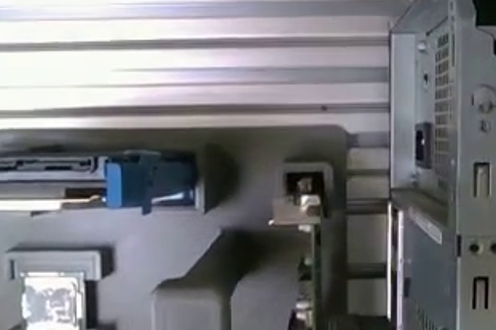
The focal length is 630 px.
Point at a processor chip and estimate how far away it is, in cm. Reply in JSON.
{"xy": [53, 295], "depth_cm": 36.2}
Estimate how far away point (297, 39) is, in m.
0.375
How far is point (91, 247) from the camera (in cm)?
37.1
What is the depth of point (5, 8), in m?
0.373
